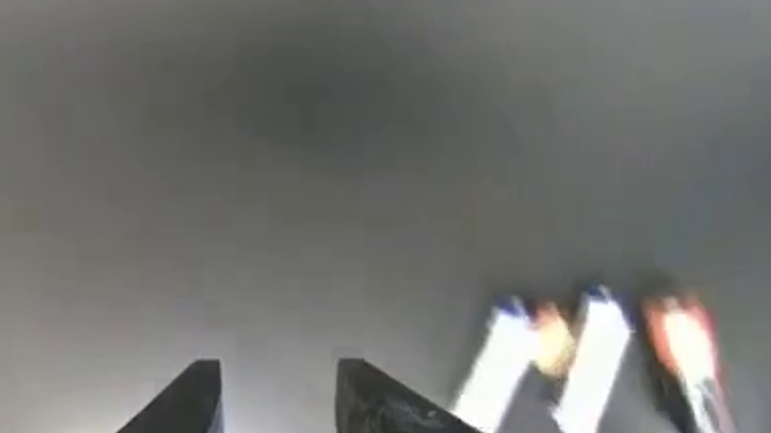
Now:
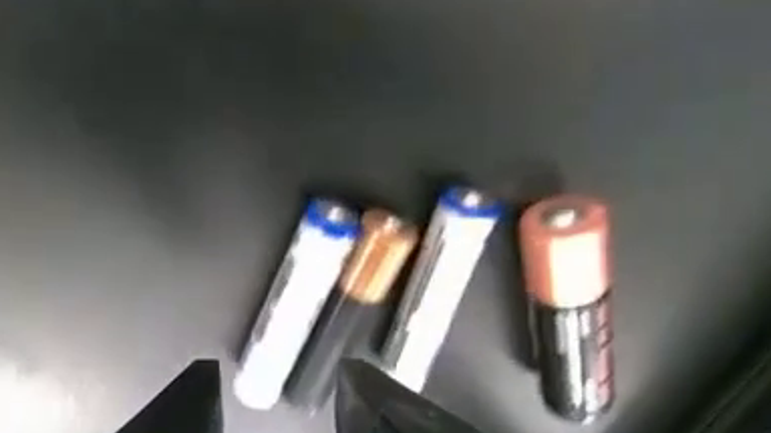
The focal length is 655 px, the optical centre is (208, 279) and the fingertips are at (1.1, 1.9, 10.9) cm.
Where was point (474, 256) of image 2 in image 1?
[617, 338]
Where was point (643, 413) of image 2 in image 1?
out of view
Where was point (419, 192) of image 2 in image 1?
[570, 288]
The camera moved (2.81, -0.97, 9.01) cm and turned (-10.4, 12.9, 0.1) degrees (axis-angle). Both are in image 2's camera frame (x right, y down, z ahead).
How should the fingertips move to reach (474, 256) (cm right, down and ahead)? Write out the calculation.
In image 1: (617, 338)
Lens distortion: too large to triangulate
Depth ~ 11.0 cm
Right of the camera = (x - centre x) * depth / focal length = (474 - 208) * 11.0 / 655 = 4.5 cm
Down from the camera = (y - centre y) * depth / focal length = (256 - 279) * 11.0 / 655 = -0.4 cm
Offset = (right, down, depth) - fingertips = (4.5, -0.4, 11.0) - (1.1, 1.9, 10.9) = (3.4, -2.3, 0.1) cm
Between the fingers? no
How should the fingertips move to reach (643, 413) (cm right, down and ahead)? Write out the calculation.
In image 1: out of view, so can't triangulate
Depth ~ 15.3 cm
Right of the camera ~ 10.3 cm
Down from the camera ~ 3.2 cm
Offset = (right, down, depth) - fingertips = (10.3, 3.2, 15.3) - (1.1, 1.9, 10.9) = (9.2, 1.3, 4.4) cm
Between the fingers? no
